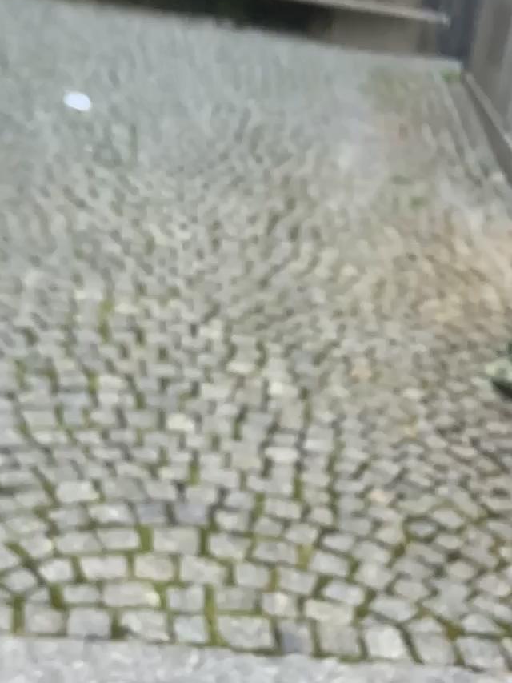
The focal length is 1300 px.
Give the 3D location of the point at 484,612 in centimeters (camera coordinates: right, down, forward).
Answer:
(31, 36, 171)

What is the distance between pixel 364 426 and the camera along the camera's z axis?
2208 mm

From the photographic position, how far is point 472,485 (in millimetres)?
2049

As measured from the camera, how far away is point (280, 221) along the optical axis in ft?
10.7

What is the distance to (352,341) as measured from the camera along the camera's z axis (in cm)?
259

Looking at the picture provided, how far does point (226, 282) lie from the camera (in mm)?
2819

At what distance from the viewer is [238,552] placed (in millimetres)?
1747

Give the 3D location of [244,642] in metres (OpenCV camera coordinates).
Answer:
(-0.01, 0.37, 1.57)

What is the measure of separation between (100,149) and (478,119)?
146cm

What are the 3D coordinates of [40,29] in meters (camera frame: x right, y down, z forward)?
(-0.73, -1.04, 4.51)

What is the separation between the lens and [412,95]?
4552 millimetres

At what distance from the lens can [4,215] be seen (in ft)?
9.71

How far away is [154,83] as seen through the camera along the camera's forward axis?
163 inches
